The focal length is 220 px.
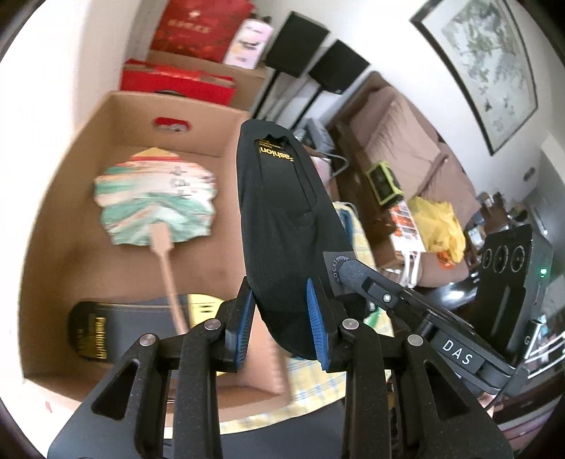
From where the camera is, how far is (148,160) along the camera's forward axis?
302 mm

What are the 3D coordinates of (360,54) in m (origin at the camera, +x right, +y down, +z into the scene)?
(0.384, -0.837, 0.756)

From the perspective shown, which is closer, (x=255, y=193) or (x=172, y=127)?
(x=255, y=193)

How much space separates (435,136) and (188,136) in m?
1.38

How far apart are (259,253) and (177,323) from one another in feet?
0.46

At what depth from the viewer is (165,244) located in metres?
0.24

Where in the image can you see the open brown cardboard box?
(71, 198)

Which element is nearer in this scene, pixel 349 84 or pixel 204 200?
pixel 204 200

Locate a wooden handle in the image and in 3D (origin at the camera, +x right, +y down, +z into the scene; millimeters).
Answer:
(167, 270), at (-127, 48, 216)

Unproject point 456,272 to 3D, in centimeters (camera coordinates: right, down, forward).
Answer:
(139.9, 36.1, 130.0)

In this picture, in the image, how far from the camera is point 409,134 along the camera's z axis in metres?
0.87

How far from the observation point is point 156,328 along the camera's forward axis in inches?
7.08

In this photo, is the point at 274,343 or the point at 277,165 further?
the point at 277,165

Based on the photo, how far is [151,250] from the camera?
0.25m

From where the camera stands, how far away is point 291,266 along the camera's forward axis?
130 mm

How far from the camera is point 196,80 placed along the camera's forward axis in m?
0.41

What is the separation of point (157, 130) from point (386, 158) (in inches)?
36.95

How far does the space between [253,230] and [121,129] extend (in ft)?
1.09

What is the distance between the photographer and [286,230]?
14.3 cm
